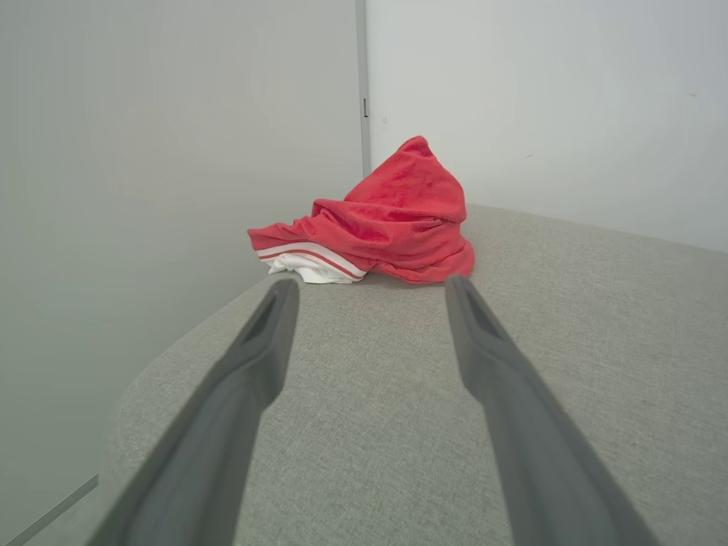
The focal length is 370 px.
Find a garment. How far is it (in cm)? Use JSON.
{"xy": [387, 230], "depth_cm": 32.6}
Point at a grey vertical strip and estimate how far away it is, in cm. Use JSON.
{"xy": [363, 103], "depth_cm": 77.9}
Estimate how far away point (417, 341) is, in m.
0.293
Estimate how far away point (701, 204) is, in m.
0.562
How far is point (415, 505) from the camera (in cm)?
19.8
